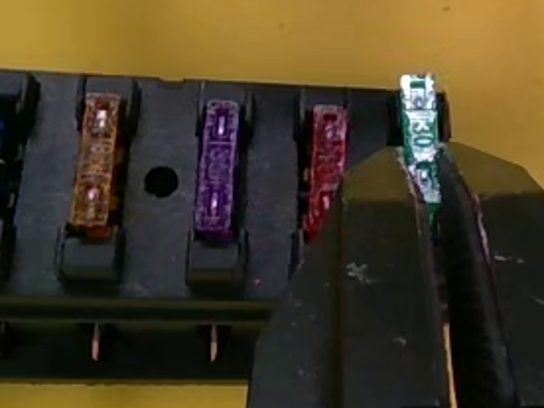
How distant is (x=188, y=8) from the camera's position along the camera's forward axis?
0.489 ft

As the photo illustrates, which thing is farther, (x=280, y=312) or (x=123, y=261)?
(x=123, y=261)

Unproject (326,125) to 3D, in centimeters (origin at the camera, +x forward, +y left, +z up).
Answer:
(12.1, -0.9, 1.2)

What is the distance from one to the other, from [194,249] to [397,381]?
0.058 m

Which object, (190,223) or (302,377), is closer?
(302,377)

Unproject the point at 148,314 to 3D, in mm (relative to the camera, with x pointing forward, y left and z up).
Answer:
(116, 17, -15)

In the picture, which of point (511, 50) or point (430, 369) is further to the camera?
point (511, 50)

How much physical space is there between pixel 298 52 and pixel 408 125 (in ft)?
0.134

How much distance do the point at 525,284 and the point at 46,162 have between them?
7.9 centimetres

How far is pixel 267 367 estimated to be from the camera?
0.066 metres

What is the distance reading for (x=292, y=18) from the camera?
0.150m

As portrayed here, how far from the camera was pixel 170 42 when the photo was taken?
14.7cm

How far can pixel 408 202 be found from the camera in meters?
0.077

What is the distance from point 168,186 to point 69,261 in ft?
0.063

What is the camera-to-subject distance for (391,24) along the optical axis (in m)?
0.150

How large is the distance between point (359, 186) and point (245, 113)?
1.65 inches

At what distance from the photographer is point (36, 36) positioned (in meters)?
0.146

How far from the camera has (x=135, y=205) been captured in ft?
0.388

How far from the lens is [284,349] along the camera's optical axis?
0.220 ft

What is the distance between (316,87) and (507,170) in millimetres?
48

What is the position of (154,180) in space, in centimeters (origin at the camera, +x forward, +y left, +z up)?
(12.2, 1.8, 0.4)
